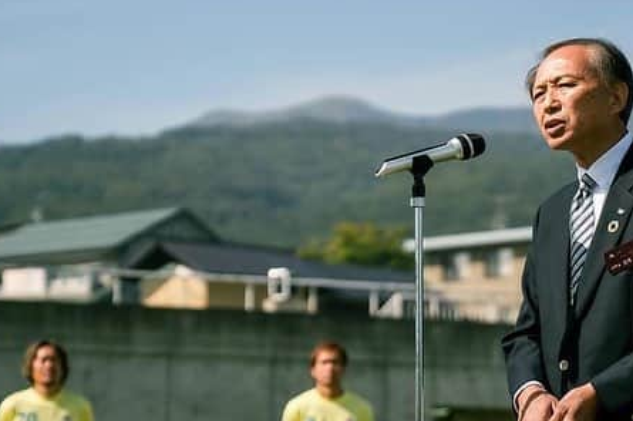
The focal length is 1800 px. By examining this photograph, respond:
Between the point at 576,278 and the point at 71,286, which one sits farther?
the point at 71,286

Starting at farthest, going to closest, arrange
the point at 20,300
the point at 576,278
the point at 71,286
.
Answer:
the point at 71,286, the point at 20,300, the point at 576,278

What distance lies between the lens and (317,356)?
40.6 feet

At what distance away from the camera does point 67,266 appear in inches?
1148

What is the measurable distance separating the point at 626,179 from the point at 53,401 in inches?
287

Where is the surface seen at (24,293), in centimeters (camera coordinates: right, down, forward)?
(-656, 188, 4095)

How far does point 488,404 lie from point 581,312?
78.4ft

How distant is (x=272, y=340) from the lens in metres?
27.1

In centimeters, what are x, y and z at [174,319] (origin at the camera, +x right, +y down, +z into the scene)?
(-208, 159, 2647)

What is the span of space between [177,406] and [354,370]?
9.49 feet

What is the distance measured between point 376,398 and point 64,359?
1629 centimetres

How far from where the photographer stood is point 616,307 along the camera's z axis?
15.9 feet

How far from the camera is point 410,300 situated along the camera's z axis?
31.3 m

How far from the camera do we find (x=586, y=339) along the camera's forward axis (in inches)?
193

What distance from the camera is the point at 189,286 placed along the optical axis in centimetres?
3126

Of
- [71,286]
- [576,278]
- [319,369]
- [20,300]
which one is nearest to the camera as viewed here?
[576,278]

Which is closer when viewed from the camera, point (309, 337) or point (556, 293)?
point (556, 293)

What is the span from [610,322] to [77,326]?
70.2 feet

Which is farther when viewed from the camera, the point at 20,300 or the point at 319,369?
the point at 20,300

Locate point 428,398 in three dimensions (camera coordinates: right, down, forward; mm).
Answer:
(1742, 2925, 27879)

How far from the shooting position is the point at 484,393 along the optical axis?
1125 inches

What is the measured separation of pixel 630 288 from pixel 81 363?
2153 cm

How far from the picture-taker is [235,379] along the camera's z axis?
26841 mm
